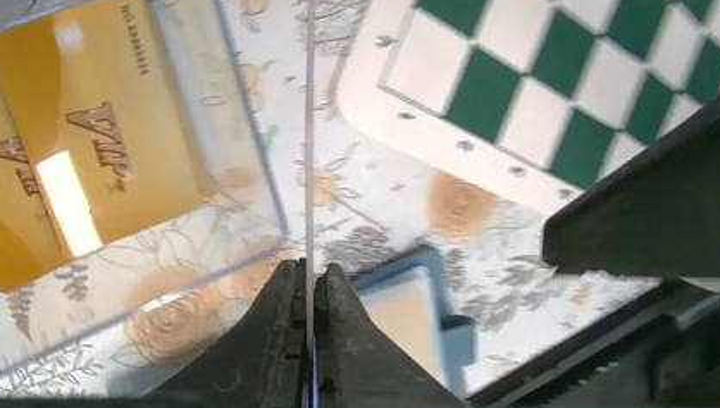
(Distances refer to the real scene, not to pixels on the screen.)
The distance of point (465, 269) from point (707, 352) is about 217mm.
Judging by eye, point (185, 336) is 300mm from the camera.
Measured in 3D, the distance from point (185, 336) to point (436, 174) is 135mm.
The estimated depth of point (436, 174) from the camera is 347mm.
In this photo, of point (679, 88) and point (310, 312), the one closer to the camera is point (310, 312).
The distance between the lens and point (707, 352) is 489mm.
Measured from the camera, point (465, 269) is 371mm away.
